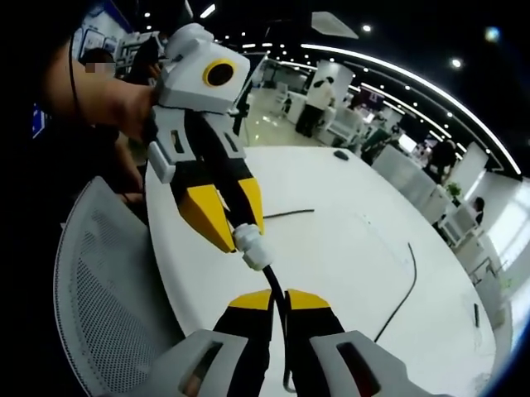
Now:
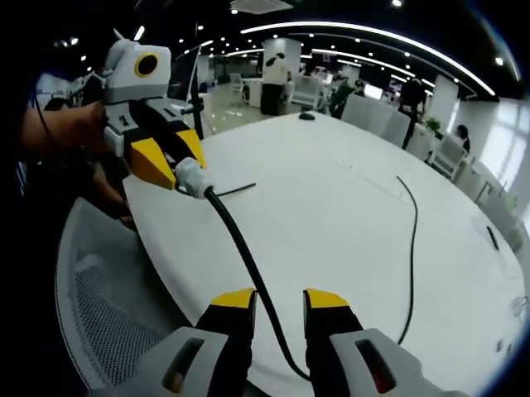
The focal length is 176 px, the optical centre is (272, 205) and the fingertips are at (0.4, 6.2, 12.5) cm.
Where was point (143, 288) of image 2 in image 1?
[142, 286]
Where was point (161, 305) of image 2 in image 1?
[156, 306]
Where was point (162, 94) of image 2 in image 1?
[224, 111]
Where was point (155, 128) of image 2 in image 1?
[213, 164]
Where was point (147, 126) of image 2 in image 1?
[204, 153]
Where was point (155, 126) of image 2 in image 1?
[213, 160]
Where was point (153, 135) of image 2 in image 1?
[213, 179]
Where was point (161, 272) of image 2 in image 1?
[164, 275]
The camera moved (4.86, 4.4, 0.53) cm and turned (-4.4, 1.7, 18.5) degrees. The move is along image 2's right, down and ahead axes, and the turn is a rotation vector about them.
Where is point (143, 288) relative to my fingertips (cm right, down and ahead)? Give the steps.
Match in image 1: (142, 286)
Lens distortion: too large to triangulate
Depth ≈ 21.2 cm
Right of the camera ≈ -21.8 cm
Down from the camera ≈ 13.9 cm
From the fingertips = (right, down, depth) − fingertips = (-21.8, 13.9, 21.2) − (0.4, 6.2, 12.5) = (-22.2, 7.7, 8.7) cm
Would the fingertips close on that exact spot? no
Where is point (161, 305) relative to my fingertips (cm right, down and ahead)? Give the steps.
Match in image 1: (156, 306)
Lens distortion: too large to triangulate
Depth ≈ 21.0 cm
Right of the camera ≈ -18.3 cm
Down from the camera ≈ 16.4 cm
From the fingertips = (right, down, depth) − fingertips = (-18.3, 16.4, 21.0) − (0.4, 6.2, 12.5) = (-18.7, 10.2, 8.5) cm
Would the fingertips close on that exact spot? no
